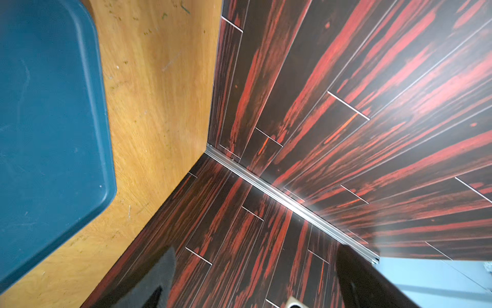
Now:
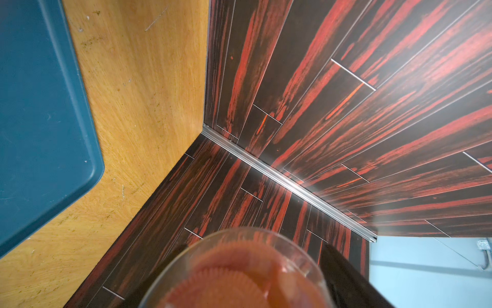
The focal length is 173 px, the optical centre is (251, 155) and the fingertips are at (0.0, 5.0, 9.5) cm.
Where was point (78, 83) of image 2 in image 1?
[104, 120]
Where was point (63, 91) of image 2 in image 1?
[91, 127]
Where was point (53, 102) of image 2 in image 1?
[81, 137]
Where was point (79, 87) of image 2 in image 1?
[104, 124]
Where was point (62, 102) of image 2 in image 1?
[88, 136]
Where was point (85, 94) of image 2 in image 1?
[108, 129]
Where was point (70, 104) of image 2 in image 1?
[94, 138]
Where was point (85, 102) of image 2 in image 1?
[108, 135]
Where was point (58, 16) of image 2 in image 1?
[96, 70]
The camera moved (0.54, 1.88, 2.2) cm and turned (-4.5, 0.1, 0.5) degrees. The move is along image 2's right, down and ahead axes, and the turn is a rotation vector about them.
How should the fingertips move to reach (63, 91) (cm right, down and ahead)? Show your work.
Match in image 1: (91, 127)
Lens distortion: small
Without the rotation = (91, 127) rotated by (4.5, -0.1, -0.5) degrees = (88, 114)
Disparity in x = 88 − 63 = 25 px
Pixels from centre = 88 − 251 = -163 px
Depth = (focal length × move right − pixels from centre × move ahead) / disparity = (173 × 0.54 − (-163) × 2.2) / 25 = (93.42 − (-358.6)) / 25 = 452.02 / 25 = 18.1 cm
Right of the camera ≈ -19.8 cm
Down from the camera ≈ -6.4 cm
From the fingertips = (right, down, depth) − fingertips = (-19.8, -6.4, 18.1) − (0.0, 5.0, 9.5) = (-19.8, -11.4, 8.6) cm
Would the fingertips close on that exact spot? no
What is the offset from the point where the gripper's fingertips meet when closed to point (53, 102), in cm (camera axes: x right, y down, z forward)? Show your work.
Match in image 1: (81, 137)
Lens distortion: small
Without the rotation = (81, 137) rotated by (4.5, -0.1, -0.5) degrees = (78, 125)
Disparity in x = 78 − 53 = 25 px
Pixels from centre = 78 − 251 = -173 px
Depth = (focal length × move right − pixels from centre × move ahead) / disparity = (173 × 0.54 − (-173) × 2.2) / 25 = (93.42 − (-380.6)) / 25 = 474.02 / 25 = 19.0 cm
Right of the camera ≈ -21.9 cm
Down from the camera ≈ -5.6 cm
From the fingertips = (right, down, depth) − fingertips = (-21.9, -5.6, 19.0) − (0.0, 5.0, 9.5) = (-21.9, -10.6, 9.5) cm
Would the fingertips close on that exact spot? no
